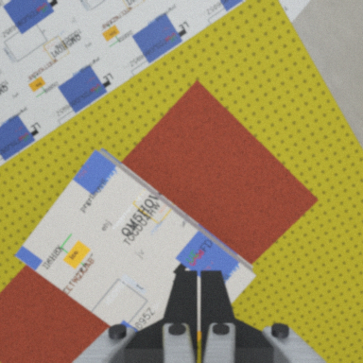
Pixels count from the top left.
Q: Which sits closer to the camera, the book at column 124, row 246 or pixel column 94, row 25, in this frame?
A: the book at column 124, row 246
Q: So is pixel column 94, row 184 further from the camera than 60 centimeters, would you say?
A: no
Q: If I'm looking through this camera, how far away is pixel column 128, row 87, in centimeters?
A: 44.1 centimeters
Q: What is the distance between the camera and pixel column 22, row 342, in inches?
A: 19.9 inches
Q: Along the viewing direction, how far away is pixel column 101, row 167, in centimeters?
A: 42.9 centimeters
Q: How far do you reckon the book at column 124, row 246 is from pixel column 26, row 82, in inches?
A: 41.6 inches
